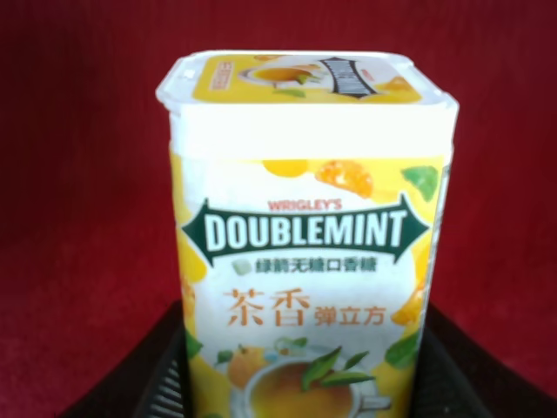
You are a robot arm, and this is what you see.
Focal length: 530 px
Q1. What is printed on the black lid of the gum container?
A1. The lid isn't black; it's white with a yellow label.

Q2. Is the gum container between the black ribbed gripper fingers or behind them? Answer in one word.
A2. Between

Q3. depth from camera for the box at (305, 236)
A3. approx. 7.7 cm

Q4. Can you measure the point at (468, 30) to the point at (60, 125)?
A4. approx. 20.1 cm

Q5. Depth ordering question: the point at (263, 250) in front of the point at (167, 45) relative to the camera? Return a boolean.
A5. true

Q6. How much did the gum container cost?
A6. I can't tell the price from the photo.

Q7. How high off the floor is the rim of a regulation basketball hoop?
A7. 10 feet, about 3.05 metres

